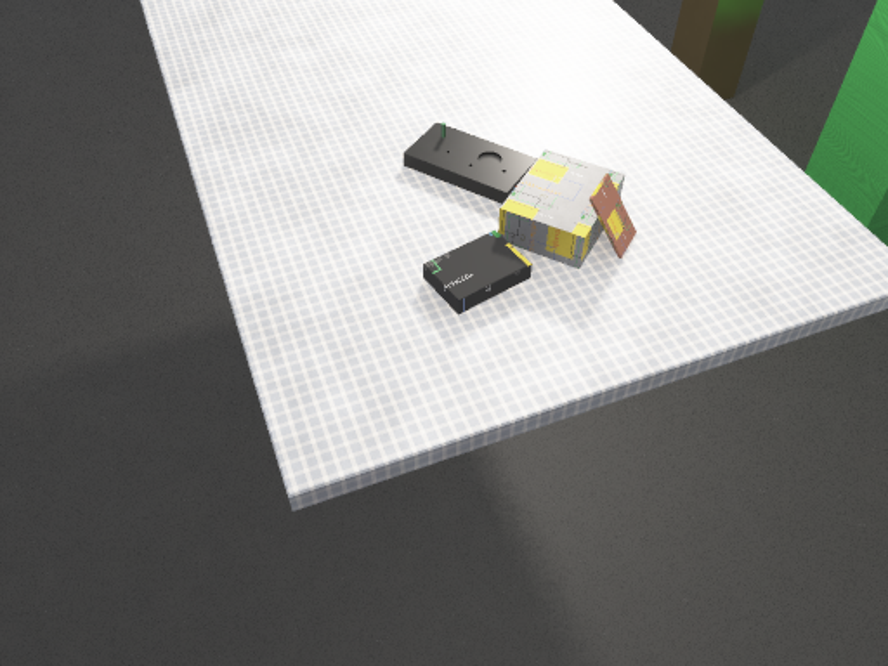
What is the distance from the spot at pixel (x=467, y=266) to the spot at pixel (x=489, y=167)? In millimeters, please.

188

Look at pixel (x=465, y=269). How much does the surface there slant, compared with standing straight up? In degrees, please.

90

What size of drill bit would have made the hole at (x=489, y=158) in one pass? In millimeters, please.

31

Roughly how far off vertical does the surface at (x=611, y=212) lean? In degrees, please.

34

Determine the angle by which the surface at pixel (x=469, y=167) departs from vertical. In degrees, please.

90

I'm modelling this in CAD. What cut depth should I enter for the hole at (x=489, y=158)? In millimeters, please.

4

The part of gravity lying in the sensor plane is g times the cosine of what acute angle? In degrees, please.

49

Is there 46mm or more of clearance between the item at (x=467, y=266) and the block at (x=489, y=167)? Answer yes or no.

Yes

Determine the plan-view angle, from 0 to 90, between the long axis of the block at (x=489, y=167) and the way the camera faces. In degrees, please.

58

